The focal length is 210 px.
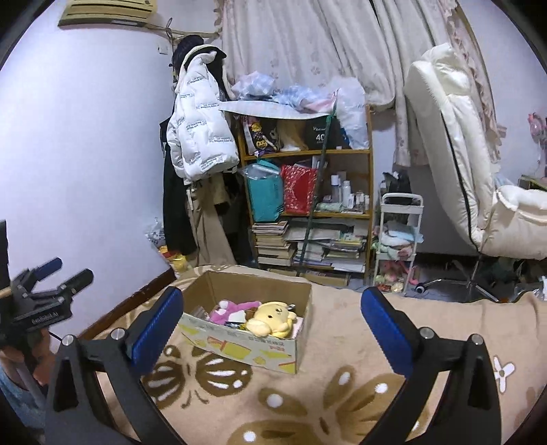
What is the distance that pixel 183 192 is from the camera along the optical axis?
1096mm

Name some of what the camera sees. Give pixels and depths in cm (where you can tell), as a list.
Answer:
- white reclining chair (461, 164)
- yellow plush toy (271, 318): 30.4 cm
- beige flower-patterned blanket (307, 393): 27.0 cm
- cardboard box (239, 346): 31.1 cm
- cluttered wooden bookshelf (307, 191): 105.5 cm
- small white cart (396, 239): 84.7 cm

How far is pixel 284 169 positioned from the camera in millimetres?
1067

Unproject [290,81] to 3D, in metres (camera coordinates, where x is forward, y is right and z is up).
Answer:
(1.105, 0.116, 0.919)

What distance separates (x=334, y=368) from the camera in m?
0.309

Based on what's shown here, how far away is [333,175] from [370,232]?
0.360 metres

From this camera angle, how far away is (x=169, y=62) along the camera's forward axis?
3.577 ft

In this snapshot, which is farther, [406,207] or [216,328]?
[406,207]

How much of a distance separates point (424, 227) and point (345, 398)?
1.229 m

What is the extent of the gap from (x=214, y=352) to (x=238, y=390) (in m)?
0.095

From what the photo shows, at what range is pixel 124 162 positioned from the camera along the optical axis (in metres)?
1.013

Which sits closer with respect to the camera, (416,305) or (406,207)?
(416,305)

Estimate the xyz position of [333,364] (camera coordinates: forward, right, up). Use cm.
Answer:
(31.9, 11.2, -25.2)

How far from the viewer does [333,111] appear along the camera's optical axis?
0.856m

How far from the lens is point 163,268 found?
1.336m

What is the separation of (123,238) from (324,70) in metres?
1.610

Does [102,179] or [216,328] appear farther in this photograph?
[102,179]

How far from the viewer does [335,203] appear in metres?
1.086
